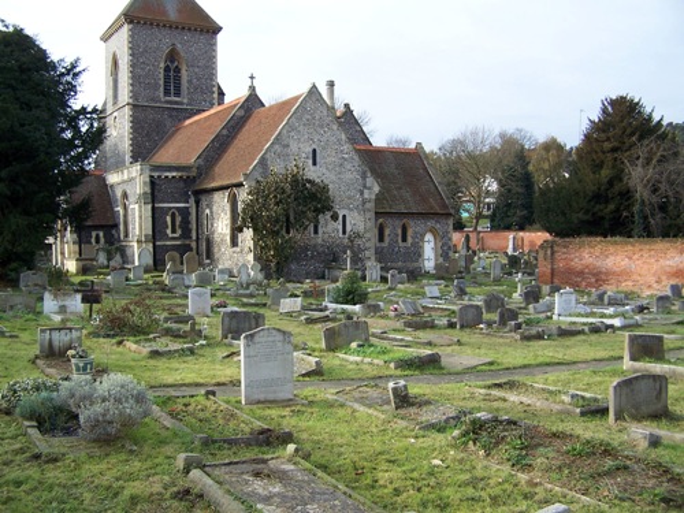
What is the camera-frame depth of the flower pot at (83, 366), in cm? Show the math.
Edges: (71, 366), (94, 366)
Actual size across the view ~ 33.8 cm
Apparent size = 94 - 71 = 23 px
Focal length ~ 780 px
Depth = focal length * actual size / apparent size = 780 * 33.8 / 23 = 1146.3 cm
